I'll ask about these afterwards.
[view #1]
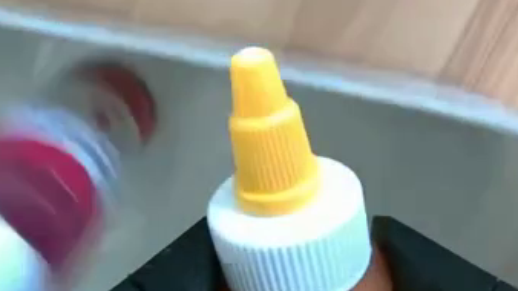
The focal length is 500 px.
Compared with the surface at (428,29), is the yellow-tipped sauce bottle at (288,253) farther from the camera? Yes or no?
No
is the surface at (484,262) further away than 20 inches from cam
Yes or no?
No
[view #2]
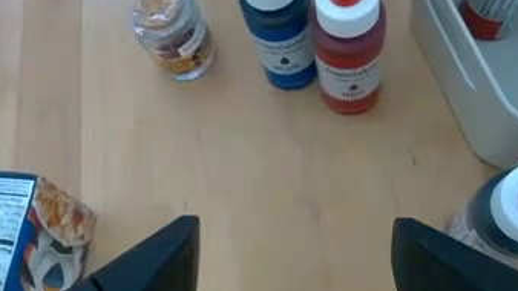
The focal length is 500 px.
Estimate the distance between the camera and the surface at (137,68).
13.1 inches
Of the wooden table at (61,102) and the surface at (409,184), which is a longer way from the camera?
The wooden table at (61,102)
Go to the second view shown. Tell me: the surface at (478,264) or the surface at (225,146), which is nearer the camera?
The surface at (478,264)
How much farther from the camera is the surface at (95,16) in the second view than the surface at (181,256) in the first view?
10.6 inches
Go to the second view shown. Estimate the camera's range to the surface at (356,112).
11.4 inches
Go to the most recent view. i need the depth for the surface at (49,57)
13.7 inches
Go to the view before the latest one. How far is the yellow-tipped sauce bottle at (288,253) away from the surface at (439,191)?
4.0 inches
